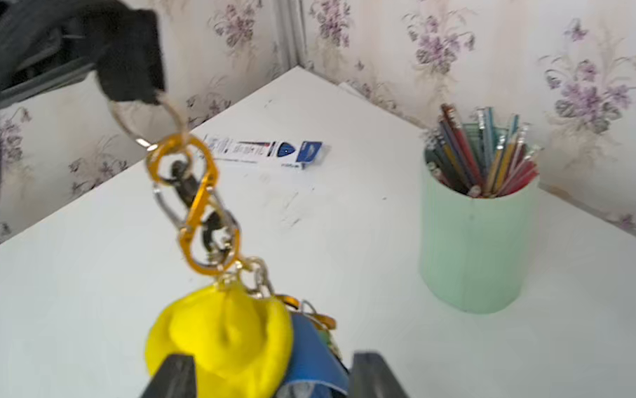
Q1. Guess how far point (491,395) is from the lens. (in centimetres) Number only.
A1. 48.5

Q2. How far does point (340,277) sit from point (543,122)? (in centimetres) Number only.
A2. 31.7

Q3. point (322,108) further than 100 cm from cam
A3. no

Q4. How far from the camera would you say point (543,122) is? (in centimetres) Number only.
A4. 63.1

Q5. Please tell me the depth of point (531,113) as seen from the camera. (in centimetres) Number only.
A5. 63.7

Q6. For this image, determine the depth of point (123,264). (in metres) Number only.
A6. 0.625

